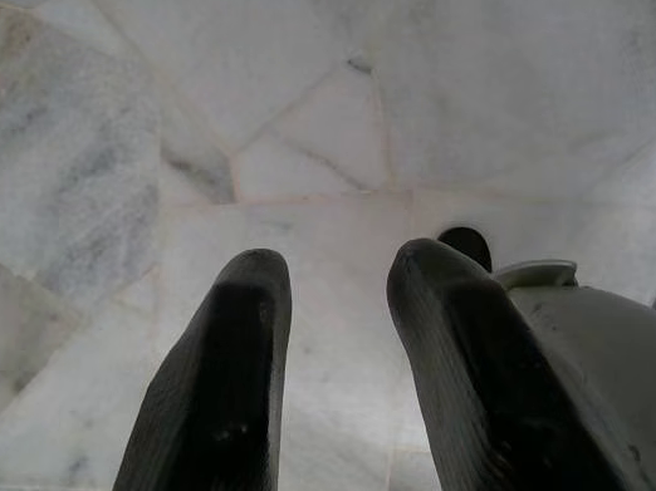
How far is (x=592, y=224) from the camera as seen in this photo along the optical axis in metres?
0.633

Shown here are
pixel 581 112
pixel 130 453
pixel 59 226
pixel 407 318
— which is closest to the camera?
pixel 130 453

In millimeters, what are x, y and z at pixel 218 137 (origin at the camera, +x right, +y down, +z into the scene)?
(-146, -143, 671)

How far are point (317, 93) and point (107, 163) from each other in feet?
0.995

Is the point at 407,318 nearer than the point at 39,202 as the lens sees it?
Yes

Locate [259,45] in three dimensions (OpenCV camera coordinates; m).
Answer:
(-0.090, -0.262, 0.659)

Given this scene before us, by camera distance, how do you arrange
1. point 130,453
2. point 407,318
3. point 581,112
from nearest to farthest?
point 130,453 → point 407,318 → point 581,112

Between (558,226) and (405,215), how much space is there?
18.5 cm

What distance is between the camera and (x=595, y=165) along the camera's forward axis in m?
0.631

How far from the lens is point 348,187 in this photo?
2.155ft

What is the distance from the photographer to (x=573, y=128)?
0.631 m

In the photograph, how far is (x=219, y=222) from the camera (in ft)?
2.219

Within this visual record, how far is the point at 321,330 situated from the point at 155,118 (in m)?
0.361

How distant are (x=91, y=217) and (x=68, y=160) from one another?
3.45 inches

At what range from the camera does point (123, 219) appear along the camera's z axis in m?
0.689

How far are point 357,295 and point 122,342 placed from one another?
0.330 m

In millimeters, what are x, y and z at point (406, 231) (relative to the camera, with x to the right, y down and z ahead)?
(99, -18, 652)

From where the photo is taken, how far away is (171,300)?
688 mm

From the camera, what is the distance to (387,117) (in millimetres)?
648

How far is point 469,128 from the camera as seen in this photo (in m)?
0.640

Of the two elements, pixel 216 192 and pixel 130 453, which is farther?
pixel 216 192

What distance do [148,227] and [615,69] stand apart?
623 millimetres
